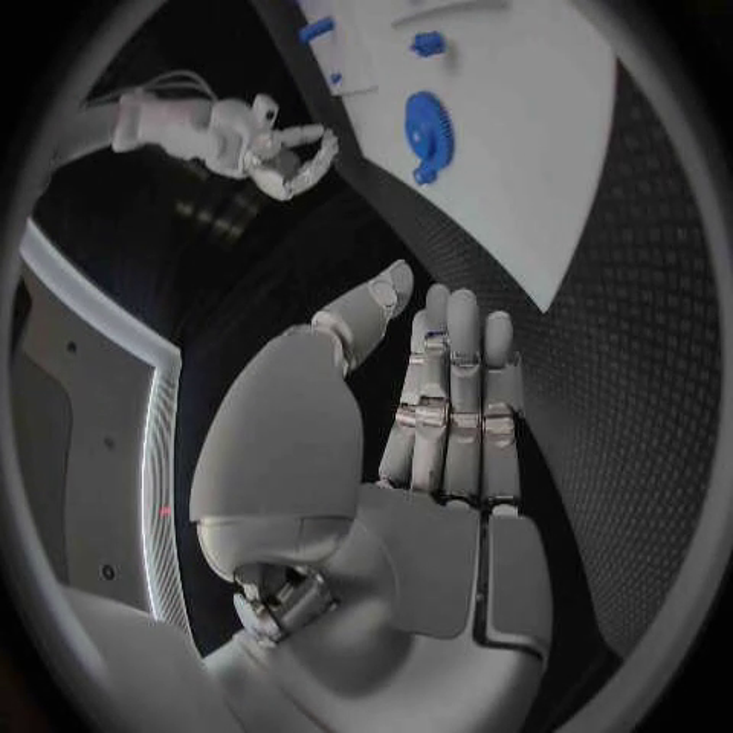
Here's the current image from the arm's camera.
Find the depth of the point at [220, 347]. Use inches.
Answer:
41.8in
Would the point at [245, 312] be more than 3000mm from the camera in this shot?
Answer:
No
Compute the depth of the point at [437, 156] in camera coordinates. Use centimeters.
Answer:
14.0cm
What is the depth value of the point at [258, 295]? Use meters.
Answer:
1.065m
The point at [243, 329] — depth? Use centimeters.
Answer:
102.6cm
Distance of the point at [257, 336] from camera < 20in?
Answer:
No
